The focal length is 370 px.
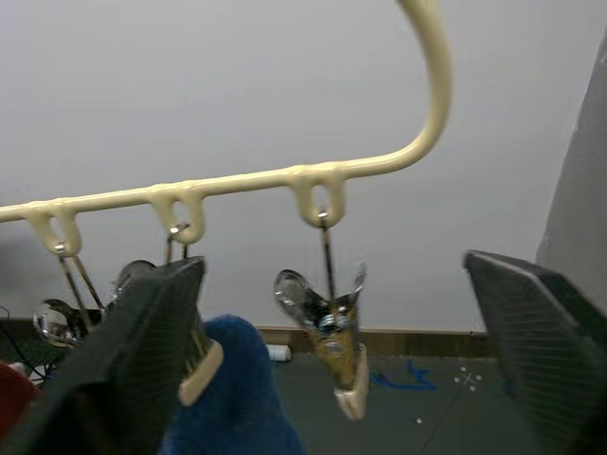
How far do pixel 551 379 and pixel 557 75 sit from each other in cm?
70.8

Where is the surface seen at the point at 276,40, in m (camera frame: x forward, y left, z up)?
(0.611, 0.046, 0.307)

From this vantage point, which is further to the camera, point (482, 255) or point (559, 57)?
point (559, 57)

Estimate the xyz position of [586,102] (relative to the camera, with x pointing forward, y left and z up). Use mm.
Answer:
(612, -471, 205)

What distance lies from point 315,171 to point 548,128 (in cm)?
67.7

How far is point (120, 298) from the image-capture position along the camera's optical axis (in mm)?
79

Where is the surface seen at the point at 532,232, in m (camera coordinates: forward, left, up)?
(0.753, -0.467, -0.014)

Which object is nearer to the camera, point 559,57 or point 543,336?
point 543,336

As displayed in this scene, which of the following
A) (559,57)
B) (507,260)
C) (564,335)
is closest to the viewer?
(564,335)

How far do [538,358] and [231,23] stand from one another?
66.0cm

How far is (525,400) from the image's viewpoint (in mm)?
79

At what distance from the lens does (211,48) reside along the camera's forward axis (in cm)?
63.0

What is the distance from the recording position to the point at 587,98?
0.609 meters

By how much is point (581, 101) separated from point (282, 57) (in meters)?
0.511

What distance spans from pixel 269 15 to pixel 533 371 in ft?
2.096

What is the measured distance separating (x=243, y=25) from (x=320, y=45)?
129 mm

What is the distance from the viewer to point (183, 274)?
87 mm

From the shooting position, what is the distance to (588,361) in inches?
2.47

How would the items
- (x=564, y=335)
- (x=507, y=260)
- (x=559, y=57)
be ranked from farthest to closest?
1. (x=559, y=57)
2. (x=507, y=260)
3. (x=564, y=335)

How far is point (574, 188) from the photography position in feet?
2.179

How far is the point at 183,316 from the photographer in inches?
3.38

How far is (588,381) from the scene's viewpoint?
6.3 centimetres
